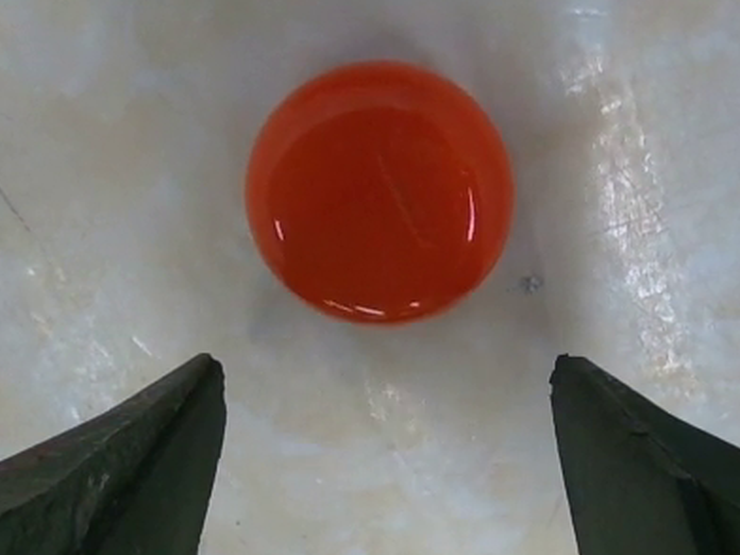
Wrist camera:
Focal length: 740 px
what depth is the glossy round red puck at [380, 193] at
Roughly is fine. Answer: Maybe 13 centimeters.
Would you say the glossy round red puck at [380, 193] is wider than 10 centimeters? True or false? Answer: false
